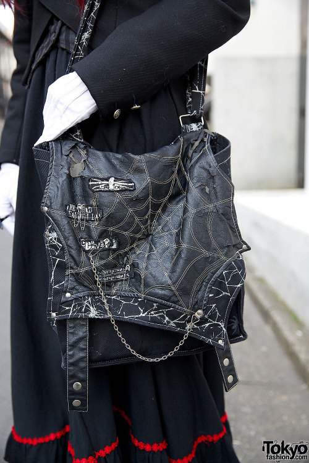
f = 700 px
- the white glove @ [65, 106] z distance from camera: 115.9 centimetres
